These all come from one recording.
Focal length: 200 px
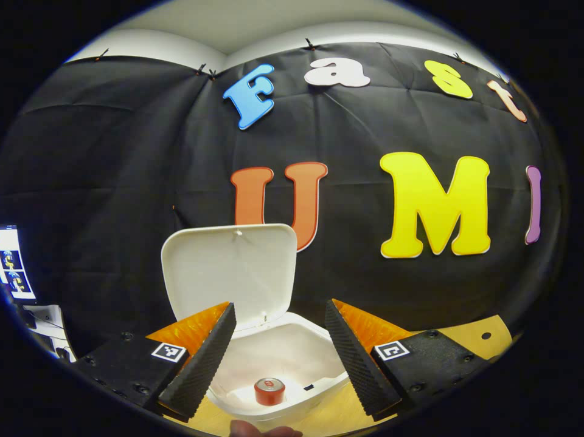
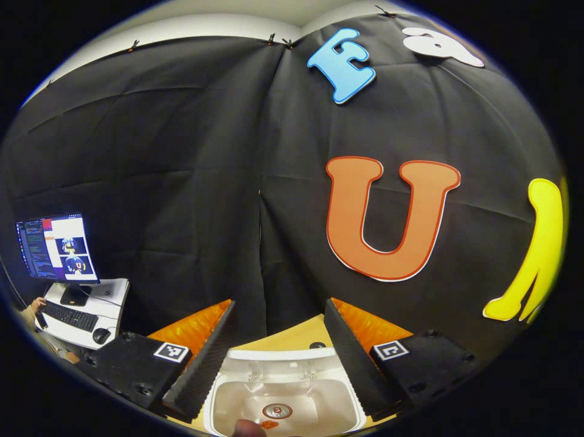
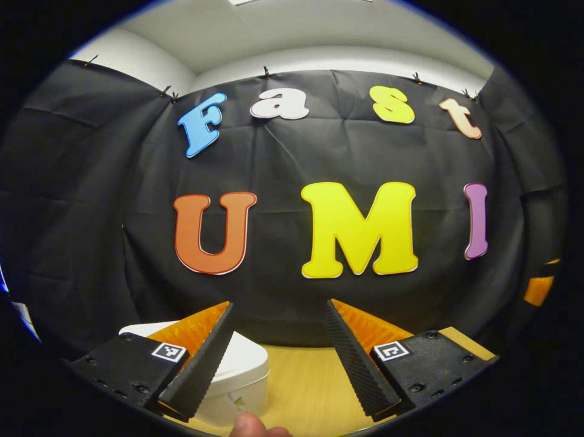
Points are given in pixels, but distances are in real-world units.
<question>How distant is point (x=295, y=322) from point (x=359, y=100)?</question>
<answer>897 mm</answer>
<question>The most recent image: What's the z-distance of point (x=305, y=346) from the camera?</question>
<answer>504 mm</answer>
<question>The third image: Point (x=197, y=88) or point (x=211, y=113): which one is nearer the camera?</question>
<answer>Point (x=211, y=113)</answer>
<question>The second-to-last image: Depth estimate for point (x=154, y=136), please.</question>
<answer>500 mm</answer>
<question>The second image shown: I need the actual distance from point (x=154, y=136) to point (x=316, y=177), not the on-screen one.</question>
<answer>579 mm</answer>
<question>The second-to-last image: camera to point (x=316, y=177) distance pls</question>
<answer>513 mm</answer>
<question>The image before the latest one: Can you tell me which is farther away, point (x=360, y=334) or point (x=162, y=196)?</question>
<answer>Point (x=162, y=196)</answer>
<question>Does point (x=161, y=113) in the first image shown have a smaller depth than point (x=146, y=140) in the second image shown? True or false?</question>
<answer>False</answer>
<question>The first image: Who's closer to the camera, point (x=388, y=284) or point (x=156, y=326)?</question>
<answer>Point (x=388, y=284)</answer>
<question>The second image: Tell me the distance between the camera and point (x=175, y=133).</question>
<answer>525 mm</answer>
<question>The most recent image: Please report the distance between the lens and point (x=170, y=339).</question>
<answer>70 mm</answer>
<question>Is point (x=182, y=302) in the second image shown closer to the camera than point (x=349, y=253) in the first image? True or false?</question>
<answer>False</answer>
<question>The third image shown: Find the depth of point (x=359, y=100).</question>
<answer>586 mm</answer>
